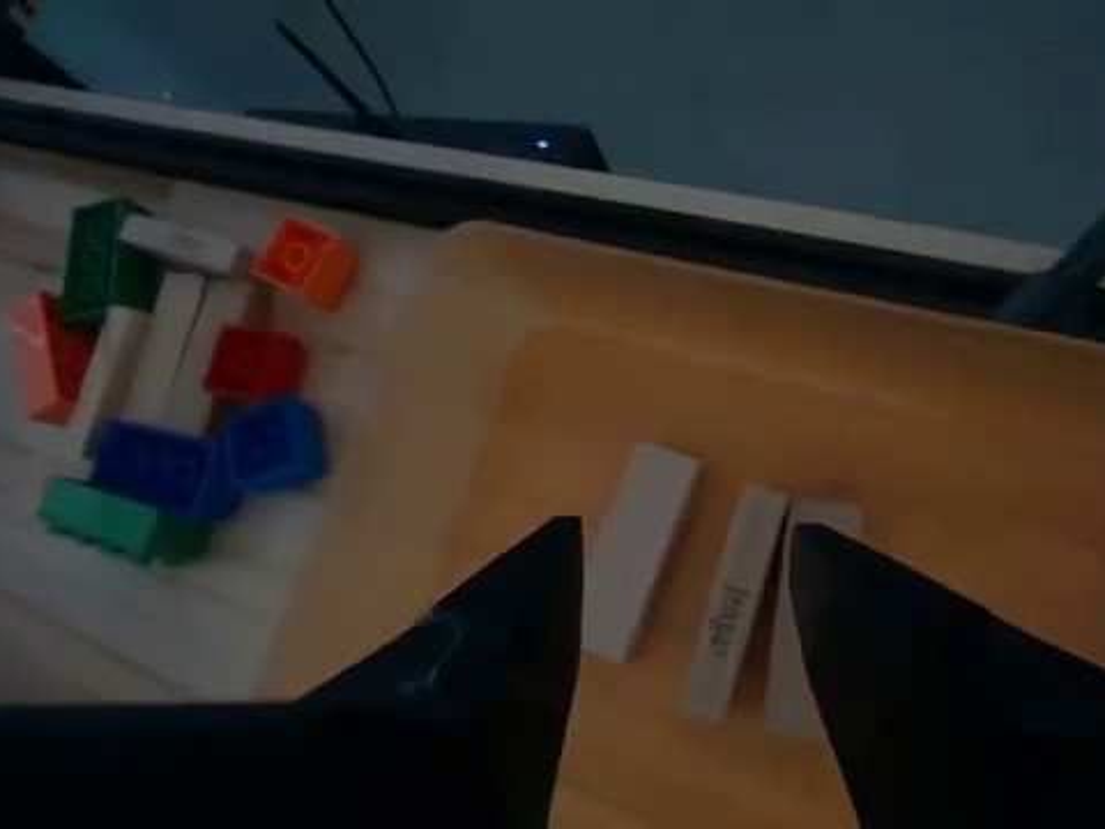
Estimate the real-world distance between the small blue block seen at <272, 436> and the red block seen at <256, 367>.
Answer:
Approx. 3.5cm.
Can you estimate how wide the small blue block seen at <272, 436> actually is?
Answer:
Approx. 3.8cm.
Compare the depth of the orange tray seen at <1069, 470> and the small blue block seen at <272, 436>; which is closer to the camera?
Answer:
The orange tray.
